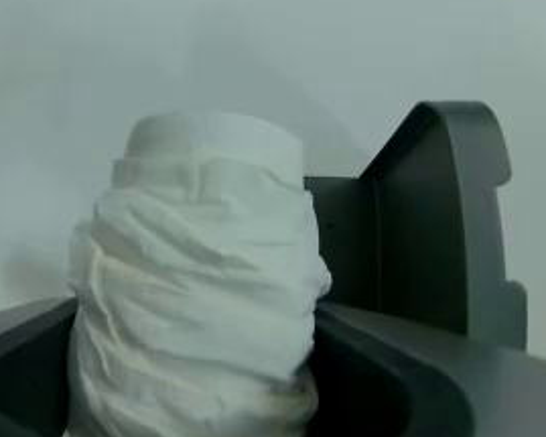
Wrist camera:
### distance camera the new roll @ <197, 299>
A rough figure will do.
6 cm.

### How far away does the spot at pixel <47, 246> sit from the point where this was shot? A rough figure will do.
17 cm.

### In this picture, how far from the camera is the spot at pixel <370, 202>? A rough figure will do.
18 cm.

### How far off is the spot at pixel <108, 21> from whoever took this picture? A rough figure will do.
21 cm.

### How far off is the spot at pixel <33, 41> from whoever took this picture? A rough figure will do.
20 cm.

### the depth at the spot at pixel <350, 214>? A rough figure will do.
18 cm.

